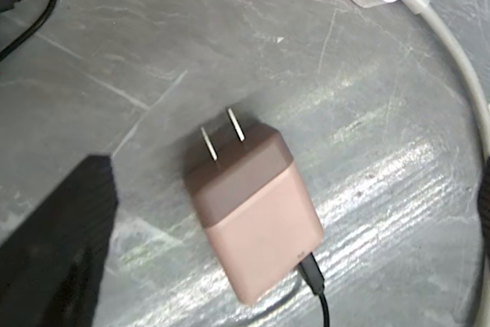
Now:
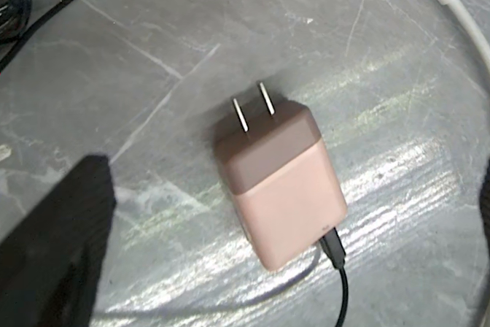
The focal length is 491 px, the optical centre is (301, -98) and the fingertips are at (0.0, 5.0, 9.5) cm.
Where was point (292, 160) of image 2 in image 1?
[264, 187]
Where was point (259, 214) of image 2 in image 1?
[232, 245]
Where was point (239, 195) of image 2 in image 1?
[210, 227]
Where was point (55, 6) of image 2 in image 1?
[10, 44]
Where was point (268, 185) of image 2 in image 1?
[240, 215]
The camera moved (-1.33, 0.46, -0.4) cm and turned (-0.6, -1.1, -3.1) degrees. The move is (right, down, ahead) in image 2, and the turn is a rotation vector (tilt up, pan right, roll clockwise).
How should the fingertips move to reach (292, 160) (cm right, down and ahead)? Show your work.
Same point in image 1: (264, 187)
Lens distortion: small
With the camera's turn undone = (264, 187) rotated by (0.6, 1.1, 3.1) degrees = (259, 178)
Parallax in x = 259 - 292 = -33 px
Pixels from centre = 259 - 301 = -42 px
Depth = (focal length * move right - pixels from centre * move ahead) / parallax = (491 * (-1.33) - (-42) * (-0.4)) / (-33) = (-653.03 - 16.8) / (-33) = -669.83 / (-33) = 20.3 cm
Right of the camera ≈ -0.4 cm
Down from the camera ≈ 10.0 cm
From the fingertips = (right, down, depth) - fingertips = (-0.4, 10.0, 20.3) - (0.0, 5.0, 9.5) = (-0.4, 5.0, 10.8) cm
Is that point where the fingertips would close? no
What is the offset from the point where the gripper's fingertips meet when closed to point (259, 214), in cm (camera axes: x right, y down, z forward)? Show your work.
Same point in image 1: (232, 245)
Lens distortion: small
With the camera's turn undone = (232, 245) rotated by (0.6, 1.1, 3.1) degrees = (224, 233)
Parallax in x = 224 - 259 = -35 px
Pixels from centre = 224 - 301 = -77 px
Depth = (focal length * move right - pixels from centre * move ahead) / parallax = (491 * (-1.33) - (-77) * (-0.4)) / (-35) = (-653.03 - 30.8) / (-35) = -683.83 / (-35) = 19.5 cm
Right of the camera ≈ -1.7 cm
Down from the camera ≈ 11.6 cm
From the fingertips = (right, down, depth) - fingertips = (-1.7, 11.6, 19.5) - (0.0, 5.0, 9.5) = (-1.7, 6.6, 10.0) cm
Is that point where the fingertips would close? no
